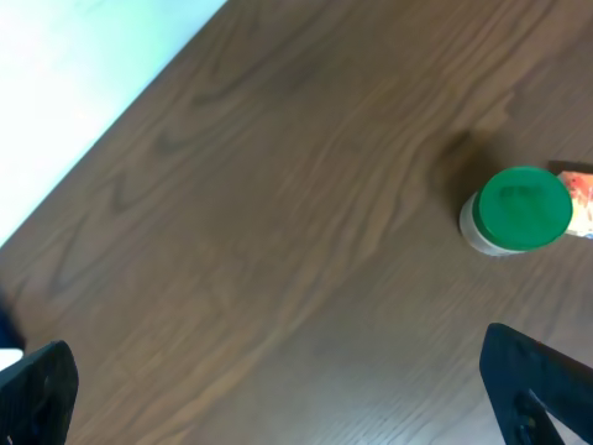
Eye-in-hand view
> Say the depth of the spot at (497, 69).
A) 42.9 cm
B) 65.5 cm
A) 42.9 cm
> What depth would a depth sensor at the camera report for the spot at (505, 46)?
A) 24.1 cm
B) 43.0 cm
B) 43.0 cm
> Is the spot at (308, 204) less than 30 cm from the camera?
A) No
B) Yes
A) No
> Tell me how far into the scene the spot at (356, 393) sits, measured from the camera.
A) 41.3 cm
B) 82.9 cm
A) 41.3 cm
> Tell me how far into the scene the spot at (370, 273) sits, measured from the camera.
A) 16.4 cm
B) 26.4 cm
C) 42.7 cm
C) 42.7 cm
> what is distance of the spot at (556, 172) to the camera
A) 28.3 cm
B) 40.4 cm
B) 40.4 cm
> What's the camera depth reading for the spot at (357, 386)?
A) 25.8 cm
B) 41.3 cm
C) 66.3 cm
B) 41.3 cm
